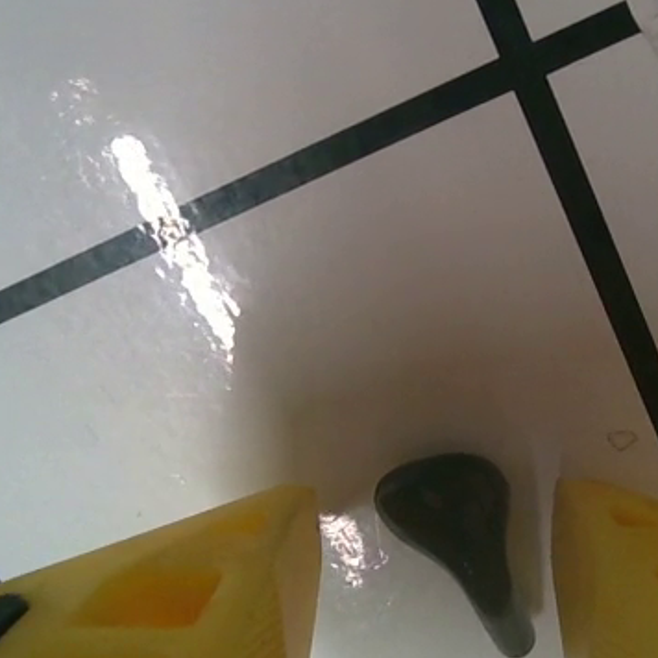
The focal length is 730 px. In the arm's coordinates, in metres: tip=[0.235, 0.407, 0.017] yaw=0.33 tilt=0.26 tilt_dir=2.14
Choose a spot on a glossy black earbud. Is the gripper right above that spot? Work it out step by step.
Glossy black earbud: at (457, 533)
Going straight down, the gripper lands at: (435, 521)
Offset right in the picture ≈ 0.003 m
Offset up in the picture ≈ 0.001 m
Picture right, in the arm's axes = (cos(yaw), sin(yaw)) = (cos(0.33), sin(0.33)) = (0.946, 0.324)
Picture up, in the arm's axes = (-sin(yaw), cos(yaw)) = (-0.324, 0.946)
Move = offset right × picture right + offset up × picture up = 0.003 × (0.946, 0.324) + 0.001 × (-0.324, 0.946) = (0.003, 0.002) m
New position = tip + move = (0.235, 0.407) + (0.003, 0.002) = (0.238, 0.409) m
Length of the move = √(0.003² + 0.002²) = 0.004 m
Lined up (within 0.02 m)? 0.004 < 0.02, so yes
